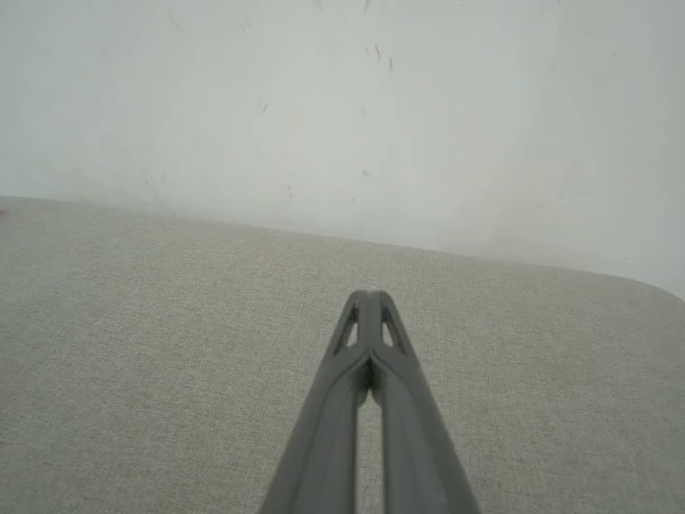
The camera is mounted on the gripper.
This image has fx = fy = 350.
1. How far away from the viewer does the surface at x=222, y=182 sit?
roughly 63.9cm
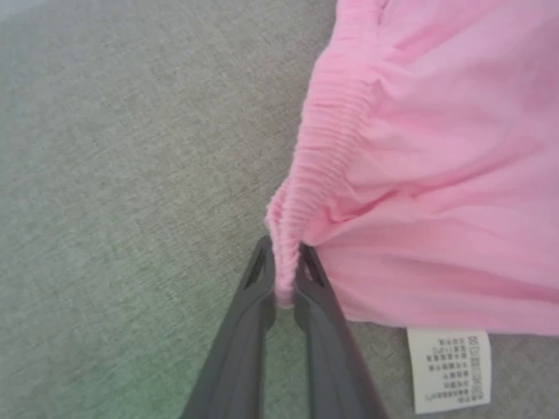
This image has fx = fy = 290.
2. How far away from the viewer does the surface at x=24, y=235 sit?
roughly 9.9cm
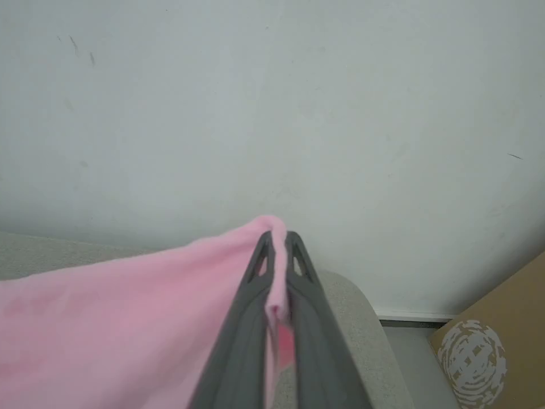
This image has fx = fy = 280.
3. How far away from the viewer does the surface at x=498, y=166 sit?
roughly 49.2cm
